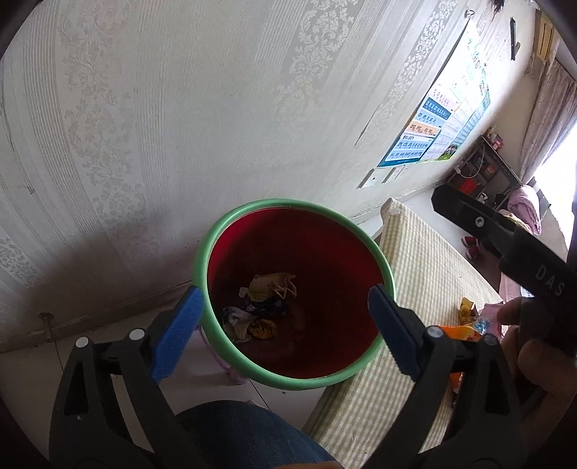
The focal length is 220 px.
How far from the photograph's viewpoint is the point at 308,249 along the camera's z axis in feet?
1.231

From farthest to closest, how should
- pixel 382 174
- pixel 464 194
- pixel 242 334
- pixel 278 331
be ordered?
pixel 382 174
pixel 278 331
pixel 242 334
pixel 464 194

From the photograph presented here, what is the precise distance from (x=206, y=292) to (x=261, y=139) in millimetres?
235

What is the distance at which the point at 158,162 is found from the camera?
246 millimetres

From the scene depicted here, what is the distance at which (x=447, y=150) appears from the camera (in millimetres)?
1057

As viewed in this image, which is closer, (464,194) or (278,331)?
(464,194)

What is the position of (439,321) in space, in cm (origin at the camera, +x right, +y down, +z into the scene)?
(27.2, 17.0, 30.0)

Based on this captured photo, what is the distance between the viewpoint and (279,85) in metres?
0.251

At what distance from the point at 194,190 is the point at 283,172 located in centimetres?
17.3

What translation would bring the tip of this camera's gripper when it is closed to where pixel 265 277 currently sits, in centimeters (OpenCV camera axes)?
(-4.1, 6.4, 28.5)

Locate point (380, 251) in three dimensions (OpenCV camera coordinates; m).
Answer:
(0.131, 0.036, 0.292)

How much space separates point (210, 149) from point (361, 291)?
0.300 meters

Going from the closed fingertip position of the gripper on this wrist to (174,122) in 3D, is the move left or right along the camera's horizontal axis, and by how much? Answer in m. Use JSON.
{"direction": "left", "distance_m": 0.131}

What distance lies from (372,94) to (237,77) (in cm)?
27.6

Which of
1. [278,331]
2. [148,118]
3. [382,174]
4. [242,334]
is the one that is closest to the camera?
[148,118]

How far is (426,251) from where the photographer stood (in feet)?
1.293

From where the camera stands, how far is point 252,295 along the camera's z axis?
16.04 inches

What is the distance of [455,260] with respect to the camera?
0.421 metres

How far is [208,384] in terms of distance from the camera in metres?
0.483

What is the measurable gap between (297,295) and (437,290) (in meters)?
0.284

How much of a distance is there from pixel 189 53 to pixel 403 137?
0.627 m

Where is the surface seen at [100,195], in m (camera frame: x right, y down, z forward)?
(-0.250, -0.041, 0.216)

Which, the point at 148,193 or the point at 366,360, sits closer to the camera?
the point at 366,360

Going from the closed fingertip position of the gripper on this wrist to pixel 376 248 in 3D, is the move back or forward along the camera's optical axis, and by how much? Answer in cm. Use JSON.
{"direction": "forward", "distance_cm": 16.5}

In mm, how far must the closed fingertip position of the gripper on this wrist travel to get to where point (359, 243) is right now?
211

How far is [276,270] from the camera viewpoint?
41.9cm

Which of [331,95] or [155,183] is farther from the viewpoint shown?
[331,95]
